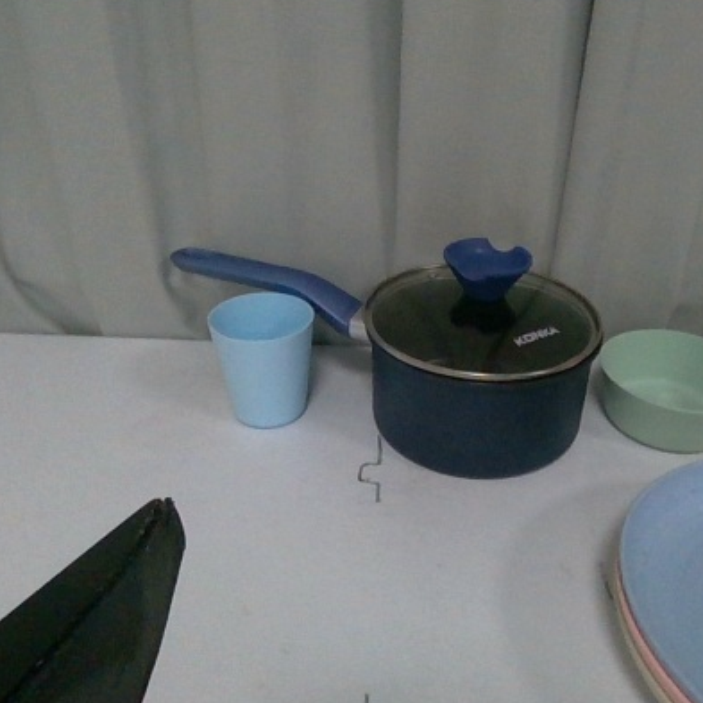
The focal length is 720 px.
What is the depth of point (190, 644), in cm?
38.2
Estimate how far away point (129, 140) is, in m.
0.526
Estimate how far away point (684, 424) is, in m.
0.511
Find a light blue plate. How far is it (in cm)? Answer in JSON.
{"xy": [693, 528], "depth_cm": 43.7}
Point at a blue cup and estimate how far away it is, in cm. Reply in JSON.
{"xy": [260, 381], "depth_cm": 51.9}
